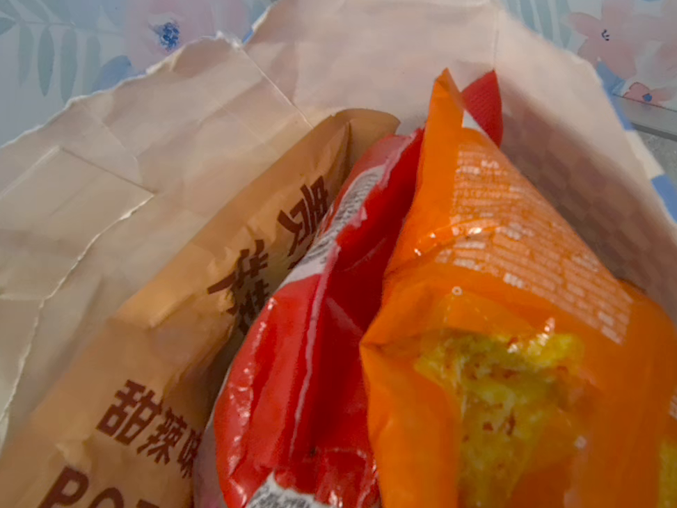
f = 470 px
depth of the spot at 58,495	14.5 cm
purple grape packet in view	0
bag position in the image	46,203
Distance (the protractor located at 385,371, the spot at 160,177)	Protractor not found
